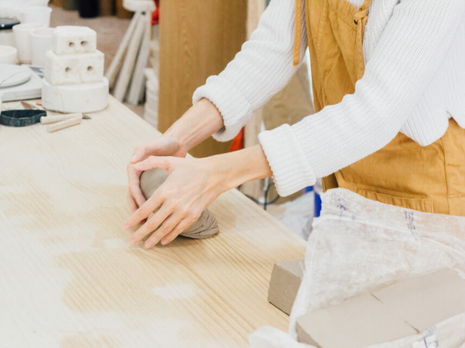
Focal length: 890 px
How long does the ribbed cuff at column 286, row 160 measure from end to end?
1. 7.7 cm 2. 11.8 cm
2

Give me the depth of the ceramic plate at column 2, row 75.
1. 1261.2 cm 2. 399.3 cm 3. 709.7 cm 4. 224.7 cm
4

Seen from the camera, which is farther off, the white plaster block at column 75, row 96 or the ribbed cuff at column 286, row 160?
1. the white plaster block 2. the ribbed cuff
1

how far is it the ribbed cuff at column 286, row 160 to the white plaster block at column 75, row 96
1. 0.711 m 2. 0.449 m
1

